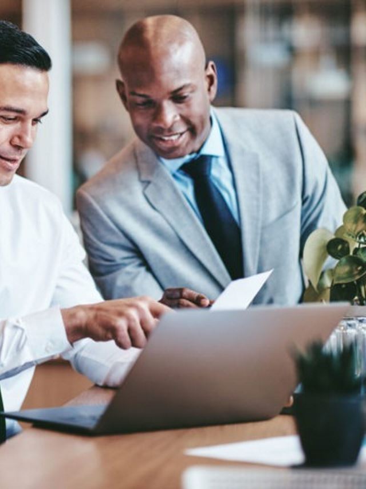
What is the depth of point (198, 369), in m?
1.90
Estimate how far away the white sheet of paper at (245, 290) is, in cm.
199.4
